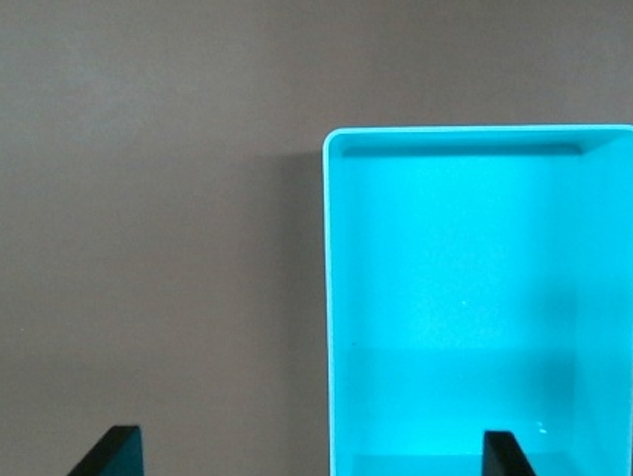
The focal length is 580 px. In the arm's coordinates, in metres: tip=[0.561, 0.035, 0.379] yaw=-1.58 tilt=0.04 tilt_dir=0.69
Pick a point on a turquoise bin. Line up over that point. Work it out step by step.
Turquoise bin: pixel (483, 244)
Spot straight below the gripper: (351, 259)
Offset right in the image ≈ 0.124 m
Offset up in the image ≈ 0.013 m
Image right, in the arm's axes = (cos(yaw), sin(yaw)) = (cos(-1.58), sin(-1.58)) = (-0.009, -1.000)
Image up, in the arm's axes = (-sin(yaw), cos(yaw)) = (1.000, -0.009)
Move = offset right × image right + offset up × image up = 0.124 × (-0.009, -1.000) + 0.013 × (1.000, -0.009) = (0.012, -0.124) m
Target = tip + move = (0.561, 0.035) + (0.012, -0.124) = (0.573, -0.089) m
Length of the move = √(0.012² + (-0.124)²) = 0.125 m
Lined up before the move (within 0.02 m)? 0.125 ≥ 0.02, so no
